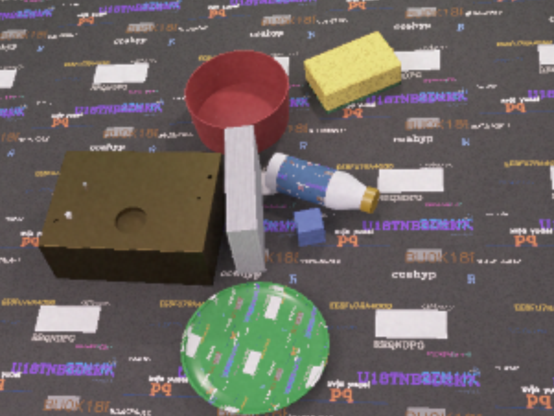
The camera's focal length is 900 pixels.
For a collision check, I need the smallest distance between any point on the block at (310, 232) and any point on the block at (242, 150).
0.04 metres
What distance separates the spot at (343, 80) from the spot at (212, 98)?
0.18 metres
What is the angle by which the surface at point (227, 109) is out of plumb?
90°
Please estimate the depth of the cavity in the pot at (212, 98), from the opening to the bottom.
0.05 metres
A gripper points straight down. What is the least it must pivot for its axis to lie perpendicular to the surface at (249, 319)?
0°
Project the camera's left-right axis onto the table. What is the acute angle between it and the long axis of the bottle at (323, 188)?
25°
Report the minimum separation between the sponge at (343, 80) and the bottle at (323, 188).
0.10 metres
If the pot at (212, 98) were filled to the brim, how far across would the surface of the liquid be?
0.13 metres
